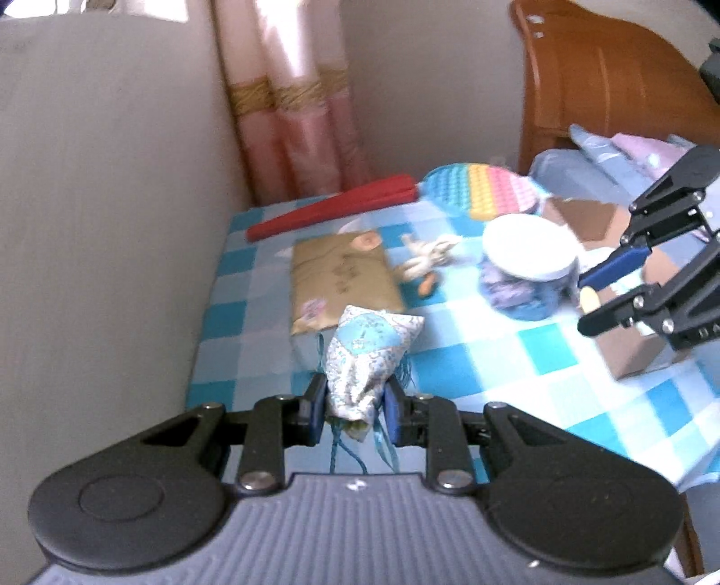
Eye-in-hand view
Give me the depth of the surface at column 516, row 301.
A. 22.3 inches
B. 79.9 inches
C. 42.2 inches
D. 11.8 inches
D
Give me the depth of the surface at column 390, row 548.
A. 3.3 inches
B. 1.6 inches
B
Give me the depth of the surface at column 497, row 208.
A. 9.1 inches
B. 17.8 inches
B
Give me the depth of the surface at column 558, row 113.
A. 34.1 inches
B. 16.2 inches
A
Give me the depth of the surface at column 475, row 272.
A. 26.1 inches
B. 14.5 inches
B
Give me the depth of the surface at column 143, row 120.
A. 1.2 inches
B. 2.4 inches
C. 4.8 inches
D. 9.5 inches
D
